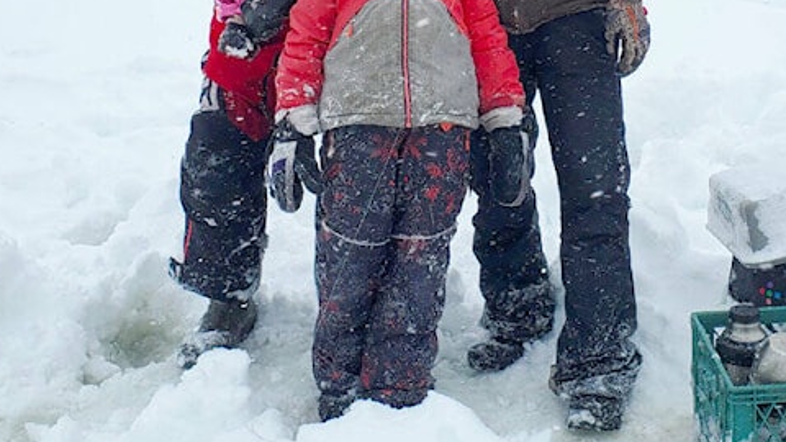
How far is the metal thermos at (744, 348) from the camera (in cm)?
291.5
